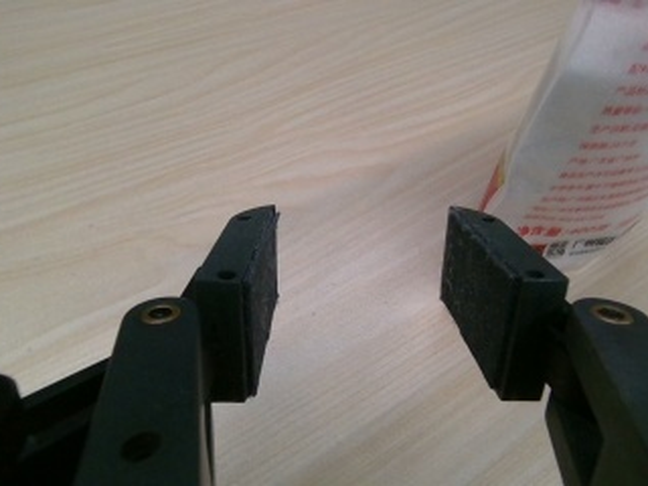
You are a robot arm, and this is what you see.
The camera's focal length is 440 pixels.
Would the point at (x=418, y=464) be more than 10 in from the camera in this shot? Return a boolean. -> false
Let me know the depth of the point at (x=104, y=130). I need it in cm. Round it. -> 23
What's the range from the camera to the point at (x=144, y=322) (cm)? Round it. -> 7
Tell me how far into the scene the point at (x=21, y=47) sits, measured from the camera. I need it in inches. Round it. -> 11
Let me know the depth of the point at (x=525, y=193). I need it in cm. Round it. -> 14
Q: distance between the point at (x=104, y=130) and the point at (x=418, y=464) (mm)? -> 218
